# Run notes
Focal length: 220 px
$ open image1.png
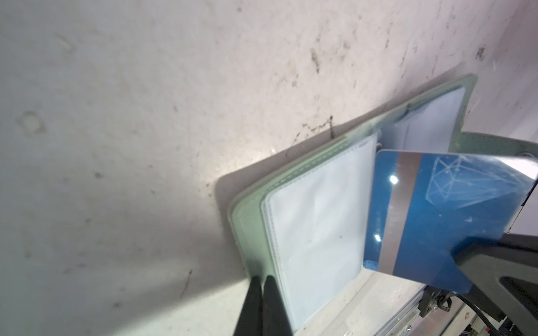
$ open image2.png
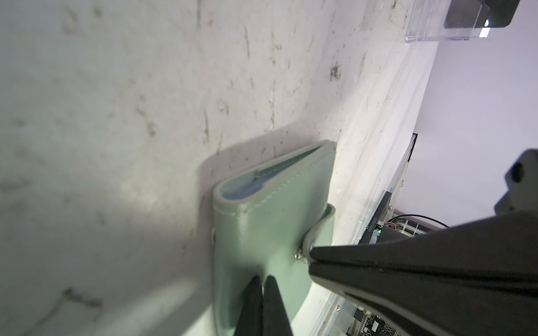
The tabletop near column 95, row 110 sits 3.8 cm from the camera.
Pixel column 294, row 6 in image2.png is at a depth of 6.7 cm.
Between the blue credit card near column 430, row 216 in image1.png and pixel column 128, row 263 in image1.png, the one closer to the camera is pixel column 128, row 263 in image1.png.
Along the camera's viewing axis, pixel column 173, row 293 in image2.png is 6.4 cm out.
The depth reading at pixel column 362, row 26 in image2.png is 11.0 cm.
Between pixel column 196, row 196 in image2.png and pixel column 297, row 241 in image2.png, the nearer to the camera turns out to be pixel column 196, row 196 in image2.png.
